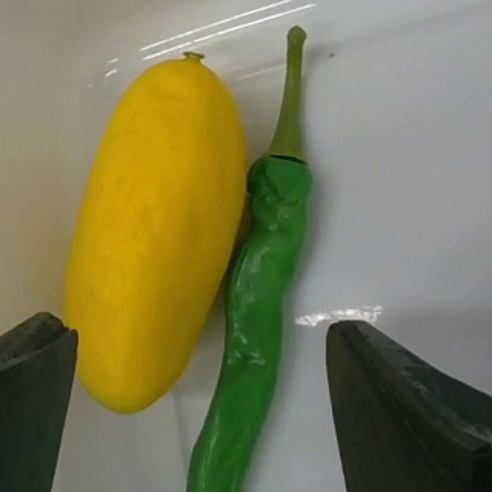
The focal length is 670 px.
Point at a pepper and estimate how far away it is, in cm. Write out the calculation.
Position in the image: (279, 180)
Endpoints: (226, 321), (282, 331)
Span in the image = √((282 - 226)² + (331 - 321)²) = 57 px
Real span ≈ 2.0 cm
Distance from the camera = focal length · real span / span in the image = 670 · 2.0 / 57 = 23.5 cm
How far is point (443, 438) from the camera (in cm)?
8.1
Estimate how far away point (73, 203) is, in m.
0.268
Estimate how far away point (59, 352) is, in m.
0.138
